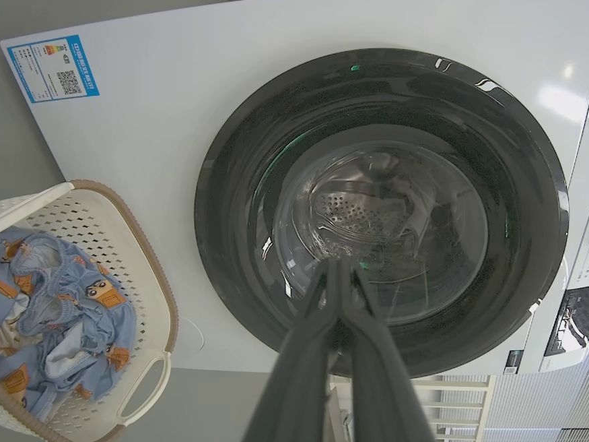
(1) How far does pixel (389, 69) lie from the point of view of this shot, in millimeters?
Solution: 306 mm
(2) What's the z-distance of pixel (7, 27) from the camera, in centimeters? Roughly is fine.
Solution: 44 cm
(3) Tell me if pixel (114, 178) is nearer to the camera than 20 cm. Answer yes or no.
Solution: no
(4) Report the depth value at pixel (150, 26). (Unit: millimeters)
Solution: 363 mm
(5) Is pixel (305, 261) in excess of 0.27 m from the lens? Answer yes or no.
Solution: yes
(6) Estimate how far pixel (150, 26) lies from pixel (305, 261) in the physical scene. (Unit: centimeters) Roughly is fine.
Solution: 35 cm
